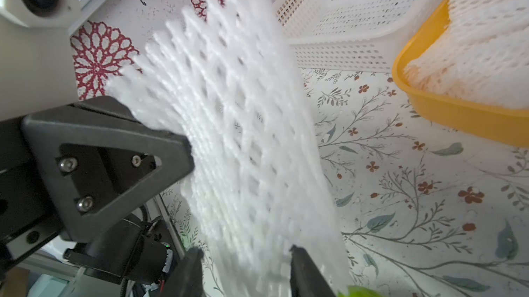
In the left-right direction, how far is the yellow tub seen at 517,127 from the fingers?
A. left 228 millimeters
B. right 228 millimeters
B.
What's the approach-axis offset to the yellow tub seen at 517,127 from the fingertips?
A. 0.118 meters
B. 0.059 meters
A.
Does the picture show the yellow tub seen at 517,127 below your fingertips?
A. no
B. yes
A.
